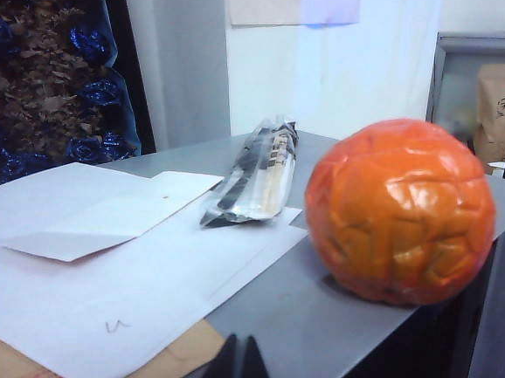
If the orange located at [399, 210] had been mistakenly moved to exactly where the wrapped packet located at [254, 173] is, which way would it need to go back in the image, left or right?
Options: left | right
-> right
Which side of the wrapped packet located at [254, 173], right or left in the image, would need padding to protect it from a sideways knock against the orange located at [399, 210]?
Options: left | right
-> right
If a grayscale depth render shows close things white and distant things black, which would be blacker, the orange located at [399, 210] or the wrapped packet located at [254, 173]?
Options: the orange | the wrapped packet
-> the wrapped packet
